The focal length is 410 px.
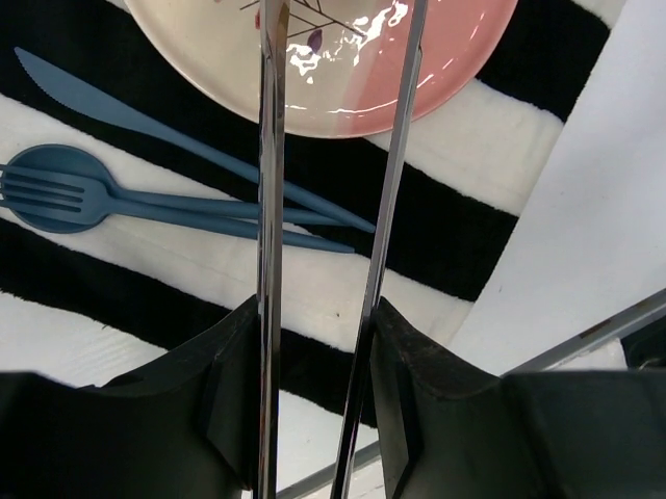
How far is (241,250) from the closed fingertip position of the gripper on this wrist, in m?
0.088

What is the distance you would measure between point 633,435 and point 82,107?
226 mm

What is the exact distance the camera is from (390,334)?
0.330 feet

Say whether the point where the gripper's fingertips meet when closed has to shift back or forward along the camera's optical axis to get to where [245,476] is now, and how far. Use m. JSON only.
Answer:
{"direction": "back", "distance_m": 0.050}

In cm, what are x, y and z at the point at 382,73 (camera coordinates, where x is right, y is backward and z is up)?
(2.4, -21.2, 9.5)

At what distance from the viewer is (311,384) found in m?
0.253

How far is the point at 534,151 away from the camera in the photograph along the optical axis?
0.816ft

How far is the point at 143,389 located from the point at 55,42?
19.0cm

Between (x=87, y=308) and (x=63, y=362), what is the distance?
0.142 ft

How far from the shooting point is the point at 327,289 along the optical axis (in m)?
0.242

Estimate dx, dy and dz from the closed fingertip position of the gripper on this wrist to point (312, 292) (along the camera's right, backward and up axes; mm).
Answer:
(-8, -91, -6)

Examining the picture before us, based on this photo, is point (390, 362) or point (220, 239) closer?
point (390, 362)

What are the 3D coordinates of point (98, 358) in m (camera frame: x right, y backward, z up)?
(-0.134, -0.228, -0.058)

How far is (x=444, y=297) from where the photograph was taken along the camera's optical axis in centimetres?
26.3

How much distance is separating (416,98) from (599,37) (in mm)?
124

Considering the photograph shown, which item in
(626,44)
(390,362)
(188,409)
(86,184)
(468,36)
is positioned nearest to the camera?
(188,409)

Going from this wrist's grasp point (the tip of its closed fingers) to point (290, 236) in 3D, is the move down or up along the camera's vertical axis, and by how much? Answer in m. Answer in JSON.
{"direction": "up", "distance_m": 0.027}

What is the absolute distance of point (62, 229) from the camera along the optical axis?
0.634ft

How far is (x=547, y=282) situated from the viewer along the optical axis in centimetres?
28.5

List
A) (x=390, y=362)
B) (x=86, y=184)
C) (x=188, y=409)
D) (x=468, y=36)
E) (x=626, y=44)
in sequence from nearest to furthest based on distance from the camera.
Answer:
(x=188, y=409) < (x=390, y=362) < (x=86, y=184) < (x=468, y=36) < (x=626, y=44)

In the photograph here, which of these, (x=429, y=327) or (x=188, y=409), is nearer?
(x=188, y=409)

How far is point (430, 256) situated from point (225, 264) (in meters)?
0.123

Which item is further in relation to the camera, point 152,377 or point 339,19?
point 339,19

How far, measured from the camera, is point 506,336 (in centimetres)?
28.9

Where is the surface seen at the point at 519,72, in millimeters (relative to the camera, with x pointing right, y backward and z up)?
(106, -232, 106)

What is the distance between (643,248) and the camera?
0.296 metres

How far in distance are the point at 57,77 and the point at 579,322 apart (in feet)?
1.163
